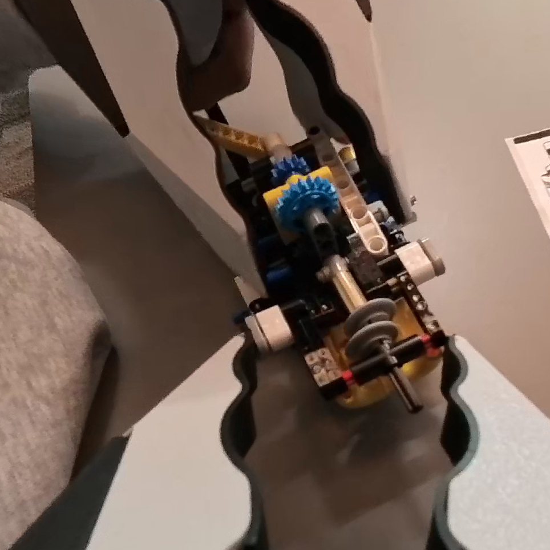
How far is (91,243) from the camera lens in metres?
0.269

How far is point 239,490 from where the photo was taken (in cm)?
7.5

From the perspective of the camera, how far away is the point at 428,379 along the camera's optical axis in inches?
6.52

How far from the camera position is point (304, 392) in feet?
0.585

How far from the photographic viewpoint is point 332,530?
142mm

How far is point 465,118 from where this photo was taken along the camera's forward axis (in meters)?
0.248

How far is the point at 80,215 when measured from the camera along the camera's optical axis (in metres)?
0.285

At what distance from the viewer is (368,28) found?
0.575 ft

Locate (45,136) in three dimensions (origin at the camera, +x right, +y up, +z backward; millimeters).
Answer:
(-137, 78, -342)

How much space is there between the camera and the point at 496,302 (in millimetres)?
178
